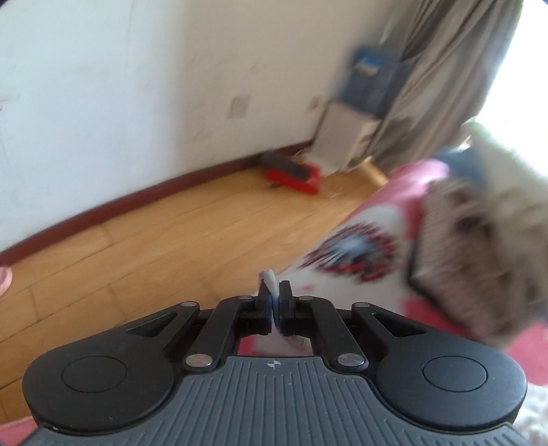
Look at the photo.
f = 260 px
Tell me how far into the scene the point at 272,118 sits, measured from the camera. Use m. 1.115 m
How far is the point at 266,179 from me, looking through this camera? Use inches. 48.5 in
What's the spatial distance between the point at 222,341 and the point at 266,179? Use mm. 1190 mm
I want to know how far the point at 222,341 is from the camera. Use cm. 7.1 cm
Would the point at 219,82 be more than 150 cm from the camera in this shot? no
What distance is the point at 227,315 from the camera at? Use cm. 8.9 cm
